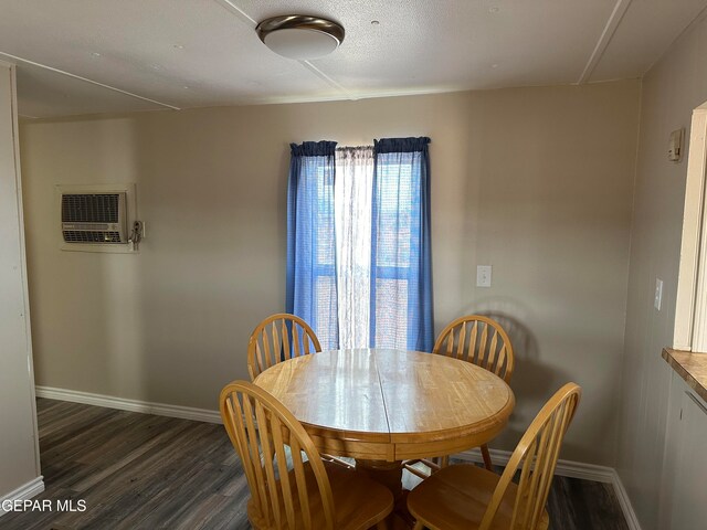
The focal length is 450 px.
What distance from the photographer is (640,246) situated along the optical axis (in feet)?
7.54

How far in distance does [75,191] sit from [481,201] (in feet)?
9.74

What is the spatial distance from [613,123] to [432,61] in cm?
108

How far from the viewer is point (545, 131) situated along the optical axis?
8.36ft

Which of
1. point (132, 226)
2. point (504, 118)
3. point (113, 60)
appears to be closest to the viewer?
point (113, 60)

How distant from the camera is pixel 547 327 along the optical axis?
8.61 ft

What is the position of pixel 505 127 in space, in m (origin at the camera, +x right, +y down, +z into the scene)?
(0.87, -0.79, 2.60)

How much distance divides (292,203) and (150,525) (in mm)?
1887

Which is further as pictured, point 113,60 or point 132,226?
point 132,226

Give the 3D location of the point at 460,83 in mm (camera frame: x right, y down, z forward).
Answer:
(590, -1005, 2516)

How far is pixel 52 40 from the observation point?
6.43 feet

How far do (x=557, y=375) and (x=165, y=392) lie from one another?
2732 mm

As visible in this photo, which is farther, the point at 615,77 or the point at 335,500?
the point at 615,77

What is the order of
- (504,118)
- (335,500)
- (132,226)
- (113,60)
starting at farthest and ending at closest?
(132,226) > (504,118) > (113,60) > (335,500)

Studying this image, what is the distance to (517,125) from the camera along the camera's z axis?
2.59 meters

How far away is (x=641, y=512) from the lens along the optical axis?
208cm

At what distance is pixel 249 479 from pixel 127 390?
7.97 feet

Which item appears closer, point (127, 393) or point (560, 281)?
point (560, 281)

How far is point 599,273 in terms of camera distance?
2525mm

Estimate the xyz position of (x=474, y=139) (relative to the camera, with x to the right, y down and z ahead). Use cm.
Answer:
(71, -73, 266)

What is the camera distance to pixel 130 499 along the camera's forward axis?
2.38 m

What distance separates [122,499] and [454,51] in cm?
277

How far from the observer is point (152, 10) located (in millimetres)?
1663
